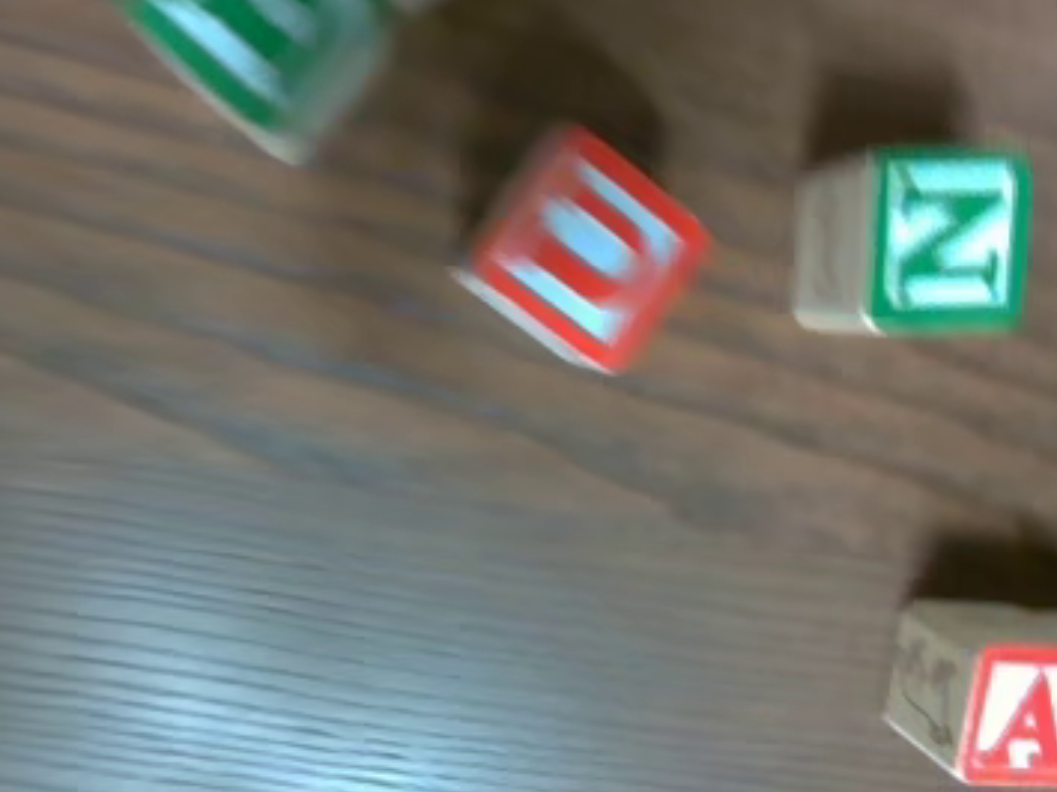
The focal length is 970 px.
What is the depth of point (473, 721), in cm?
21.1
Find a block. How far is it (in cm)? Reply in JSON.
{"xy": [589, 246], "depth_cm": 16.3}
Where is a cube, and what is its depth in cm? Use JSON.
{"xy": [915, 216], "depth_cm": 16.7}
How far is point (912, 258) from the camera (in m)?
0.169
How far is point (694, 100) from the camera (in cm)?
18.8
